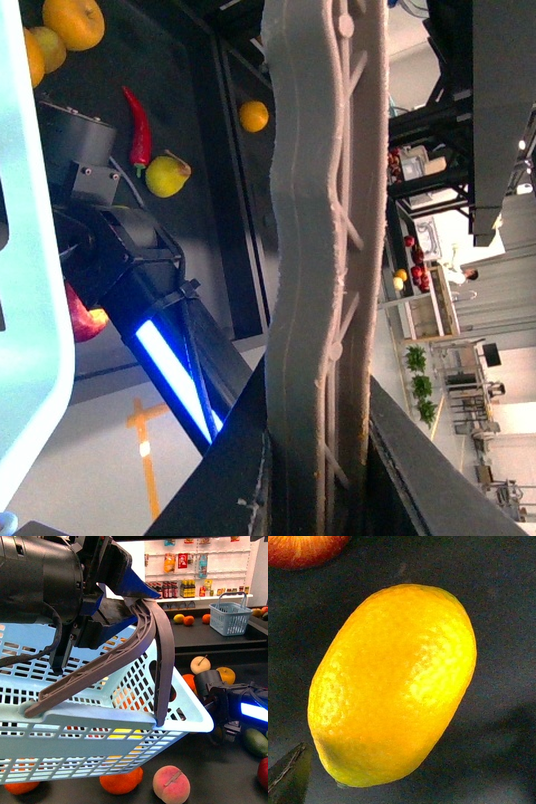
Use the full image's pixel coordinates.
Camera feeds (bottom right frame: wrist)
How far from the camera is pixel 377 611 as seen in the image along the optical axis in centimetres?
9.9

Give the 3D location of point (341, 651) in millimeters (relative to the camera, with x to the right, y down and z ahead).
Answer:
(-20, -6, 99)

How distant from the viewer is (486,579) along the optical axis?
0.460ft

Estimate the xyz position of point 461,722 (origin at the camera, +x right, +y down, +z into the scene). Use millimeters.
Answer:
(28, 24, 134)

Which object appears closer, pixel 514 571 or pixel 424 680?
pixel 424 680

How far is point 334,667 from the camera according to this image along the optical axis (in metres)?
0.099

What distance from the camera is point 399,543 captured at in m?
0.150

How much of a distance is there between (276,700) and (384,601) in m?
0.092

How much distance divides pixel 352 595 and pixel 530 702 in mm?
100

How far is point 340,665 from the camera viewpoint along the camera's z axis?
3.82 inches

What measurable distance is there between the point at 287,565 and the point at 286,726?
80mm

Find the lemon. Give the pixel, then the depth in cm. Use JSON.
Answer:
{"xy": [393, 686], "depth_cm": 9.0}

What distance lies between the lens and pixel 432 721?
0.094m

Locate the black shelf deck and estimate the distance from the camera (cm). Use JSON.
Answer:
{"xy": [522, 619], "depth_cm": 13.5}

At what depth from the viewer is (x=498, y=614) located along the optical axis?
137 mm

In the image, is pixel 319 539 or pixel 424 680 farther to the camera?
pixel 319 539

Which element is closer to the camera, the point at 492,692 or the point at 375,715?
the point at 375,715

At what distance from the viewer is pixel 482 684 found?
5.29 inches
